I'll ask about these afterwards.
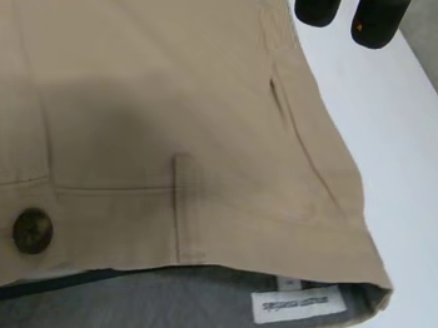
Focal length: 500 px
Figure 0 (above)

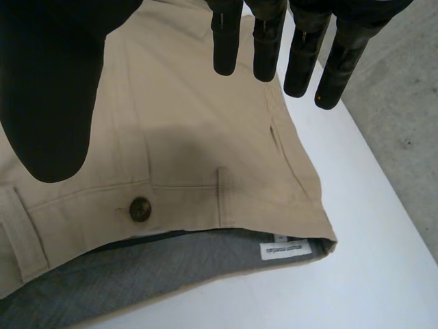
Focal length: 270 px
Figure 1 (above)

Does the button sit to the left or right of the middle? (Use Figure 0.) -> Left
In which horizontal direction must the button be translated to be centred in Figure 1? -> Right
